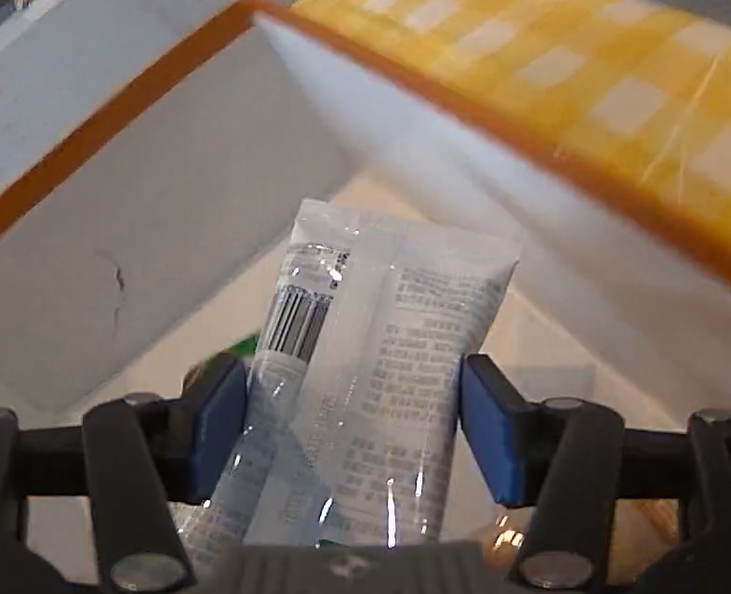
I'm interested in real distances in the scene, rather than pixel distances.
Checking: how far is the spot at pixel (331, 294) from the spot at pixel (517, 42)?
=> Roughly 28.0 cm.
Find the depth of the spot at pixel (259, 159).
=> Roughly 32.3 cm.
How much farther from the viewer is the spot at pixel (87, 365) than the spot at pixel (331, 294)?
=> Roughly 18.9 cm.
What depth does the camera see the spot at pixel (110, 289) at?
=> Roughly 31.8 cm.
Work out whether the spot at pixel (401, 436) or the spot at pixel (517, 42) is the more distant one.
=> The spot at pixel (517, 42).
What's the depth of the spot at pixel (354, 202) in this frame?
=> Roughly 34.4 cm.
